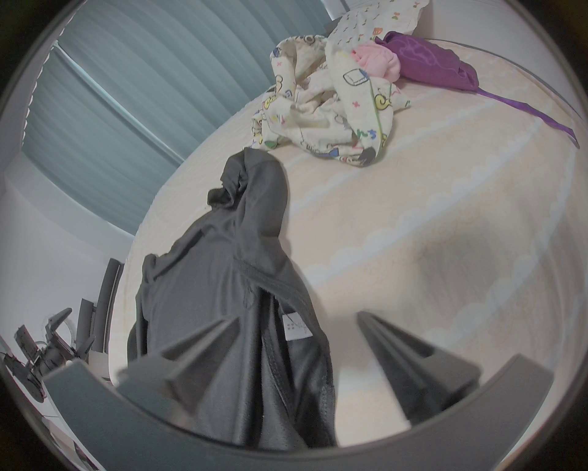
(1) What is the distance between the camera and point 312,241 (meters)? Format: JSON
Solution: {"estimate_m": 0.136}
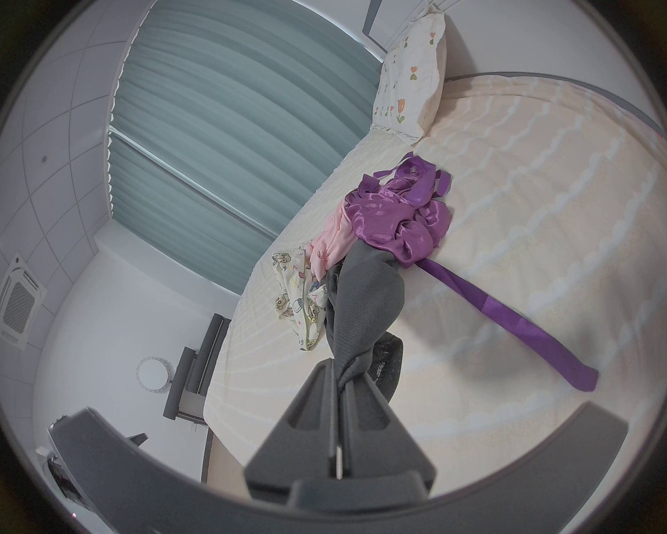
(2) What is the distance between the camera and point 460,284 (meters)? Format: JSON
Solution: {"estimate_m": 0.184}
